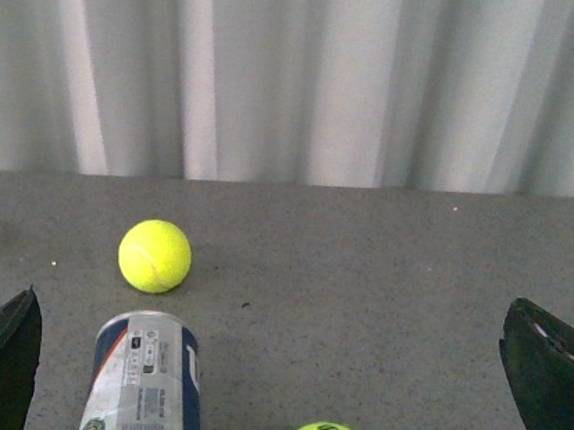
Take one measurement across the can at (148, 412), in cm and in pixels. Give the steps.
Physical span: about 7.2 cm
Edge pixels: (84, 412), (199, 412)
Span in the image = 199 - 84 = 115 px
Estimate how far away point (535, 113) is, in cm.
67.1
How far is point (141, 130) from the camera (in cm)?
71.9
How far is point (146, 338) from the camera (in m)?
0.38
